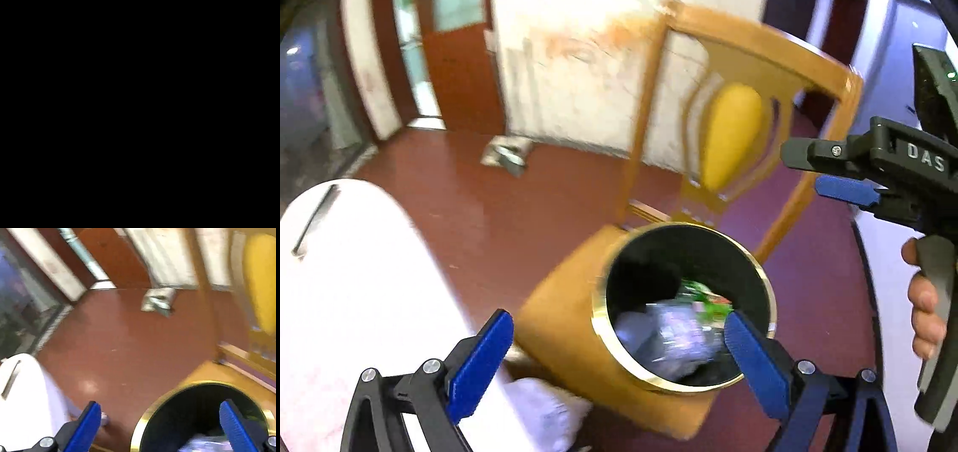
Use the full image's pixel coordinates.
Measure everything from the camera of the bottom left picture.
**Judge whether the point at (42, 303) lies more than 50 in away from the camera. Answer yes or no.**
yes

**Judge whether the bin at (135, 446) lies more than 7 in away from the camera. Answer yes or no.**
yes

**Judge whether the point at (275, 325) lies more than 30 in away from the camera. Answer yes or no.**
no

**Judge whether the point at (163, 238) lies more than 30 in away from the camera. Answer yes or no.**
yes

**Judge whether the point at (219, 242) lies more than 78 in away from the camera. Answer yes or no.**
no

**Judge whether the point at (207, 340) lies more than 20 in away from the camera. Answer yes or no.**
yes

